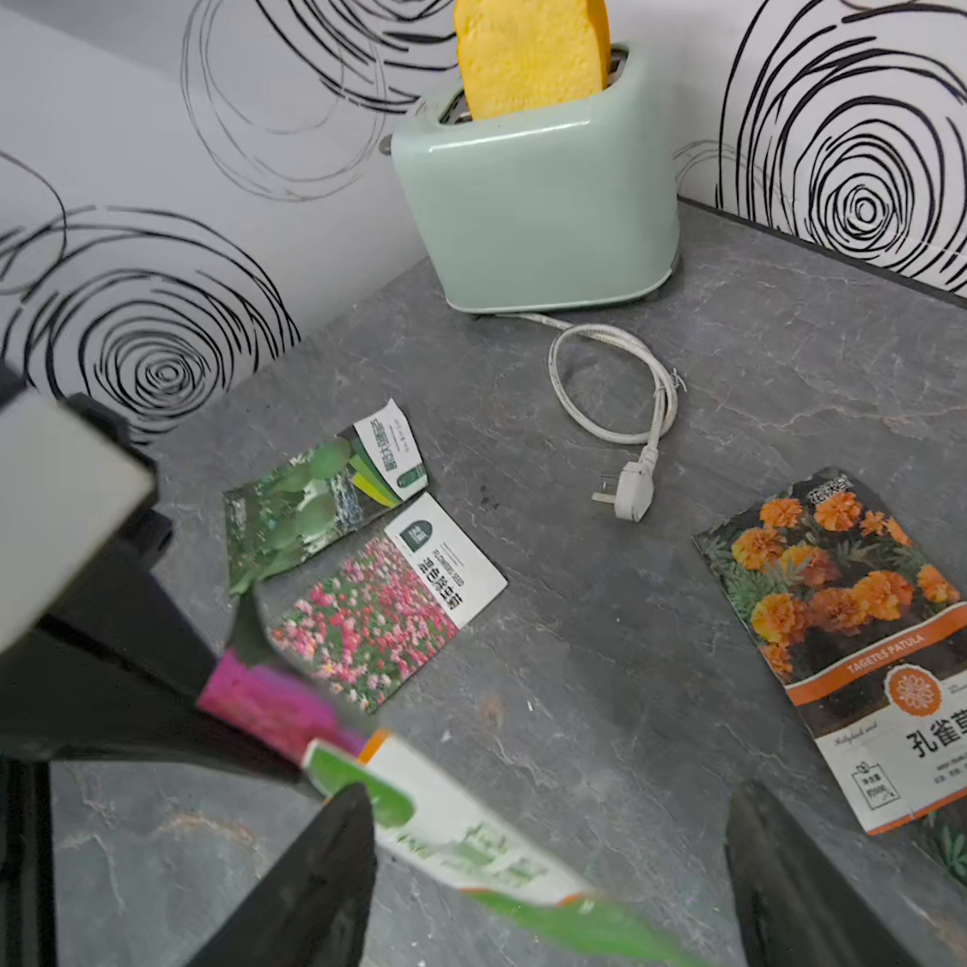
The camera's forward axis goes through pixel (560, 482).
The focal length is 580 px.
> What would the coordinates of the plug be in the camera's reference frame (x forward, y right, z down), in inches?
14.9, 2.1, 0.2
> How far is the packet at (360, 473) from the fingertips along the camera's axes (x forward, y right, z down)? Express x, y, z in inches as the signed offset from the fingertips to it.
15.5, -6.4, -2.2
